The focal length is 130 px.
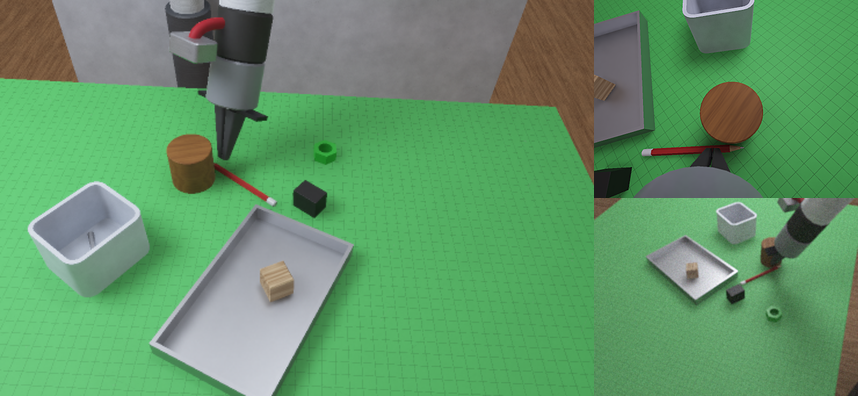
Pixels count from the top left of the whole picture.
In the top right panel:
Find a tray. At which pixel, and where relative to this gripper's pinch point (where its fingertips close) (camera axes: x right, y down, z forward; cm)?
[625, 76], offset (-15.6, -9.5, 7.8)

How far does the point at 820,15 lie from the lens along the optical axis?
22.0cm

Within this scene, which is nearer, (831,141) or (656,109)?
(831,141)

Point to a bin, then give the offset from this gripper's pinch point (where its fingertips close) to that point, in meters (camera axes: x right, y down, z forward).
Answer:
[720, 24], offset (0.007, -0.155, 0.027)

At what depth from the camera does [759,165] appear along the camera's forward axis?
157mm

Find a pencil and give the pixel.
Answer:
(687, 150)

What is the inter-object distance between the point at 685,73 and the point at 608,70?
0.141 metres

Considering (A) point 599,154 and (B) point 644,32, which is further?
(B) point 644,32

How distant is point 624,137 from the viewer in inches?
7.07

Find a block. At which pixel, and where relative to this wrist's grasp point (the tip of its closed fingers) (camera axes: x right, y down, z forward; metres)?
[611,181], offset (-0.112, 0.034, 0.002)

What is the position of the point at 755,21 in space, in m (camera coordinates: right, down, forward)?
(0.053, -0.137, 0.231)

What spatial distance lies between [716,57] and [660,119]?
0.129m

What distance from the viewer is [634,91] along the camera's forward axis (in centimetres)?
20.7

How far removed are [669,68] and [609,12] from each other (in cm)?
22.2

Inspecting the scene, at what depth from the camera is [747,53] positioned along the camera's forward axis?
21.1 centimetres

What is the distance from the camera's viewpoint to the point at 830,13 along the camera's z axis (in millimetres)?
219

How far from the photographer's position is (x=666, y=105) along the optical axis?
196 millimetres

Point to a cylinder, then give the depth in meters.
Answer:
[731, 112], 0.122 meters

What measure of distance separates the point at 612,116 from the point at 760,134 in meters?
0.220

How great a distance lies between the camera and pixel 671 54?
8.96 inches

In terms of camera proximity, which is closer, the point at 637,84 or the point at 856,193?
the point at 856,193

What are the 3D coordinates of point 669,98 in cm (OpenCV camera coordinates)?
(-8.8, 0.0, 20.0)
